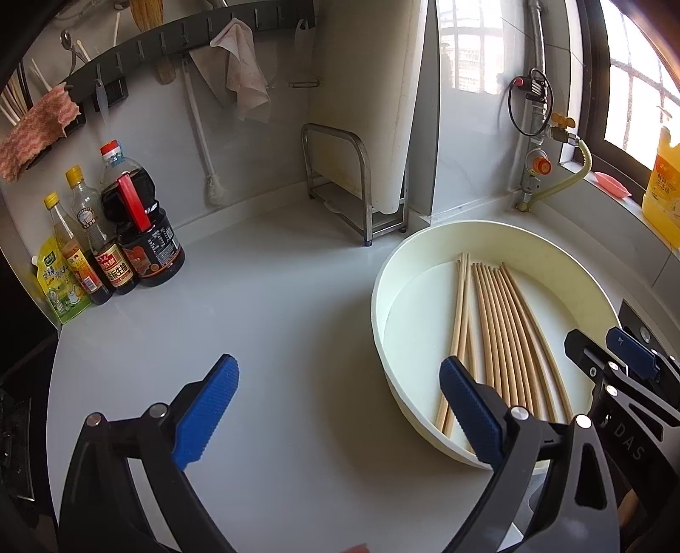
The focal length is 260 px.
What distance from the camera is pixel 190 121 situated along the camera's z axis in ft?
1.091

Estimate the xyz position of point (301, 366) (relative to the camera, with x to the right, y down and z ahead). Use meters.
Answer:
(-0.040, 0.086, 0.266)

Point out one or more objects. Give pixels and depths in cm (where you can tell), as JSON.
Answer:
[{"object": "white cutting board", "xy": [378, 98], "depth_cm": 25.6}, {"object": "pale cloth", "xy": [245, 72], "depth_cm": 26.4}, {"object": "metal rack", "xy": [357, 183]}, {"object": "white worktop", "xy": [264, 298], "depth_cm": 34.1}, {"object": "dark hook rail", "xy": [170, 43]}, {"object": "pink rag", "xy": [38, 123]}]

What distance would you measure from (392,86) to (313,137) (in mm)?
215

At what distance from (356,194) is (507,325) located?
0.275 meters

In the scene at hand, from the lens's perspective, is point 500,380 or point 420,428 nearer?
point 420,428

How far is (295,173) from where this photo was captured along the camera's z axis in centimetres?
49.8

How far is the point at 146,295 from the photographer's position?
0.366 m

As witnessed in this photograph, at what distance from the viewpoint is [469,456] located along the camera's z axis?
0.118m

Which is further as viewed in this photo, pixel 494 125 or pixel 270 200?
pixel 270 200

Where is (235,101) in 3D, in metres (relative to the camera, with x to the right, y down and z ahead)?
(-0.178, -0.314, 0.339)

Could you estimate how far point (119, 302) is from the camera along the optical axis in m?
0.359

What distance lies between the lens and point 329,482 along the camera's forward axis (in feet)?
0.587

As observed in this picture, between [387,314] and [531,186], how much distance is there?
0.419m

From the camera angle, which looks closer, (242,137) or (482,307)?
(482,307)

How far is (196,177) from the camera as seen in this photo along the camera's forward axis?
1.327 feet

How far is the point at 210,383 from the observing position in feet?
0.268

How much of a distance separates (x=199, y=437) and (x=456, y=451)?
141mm
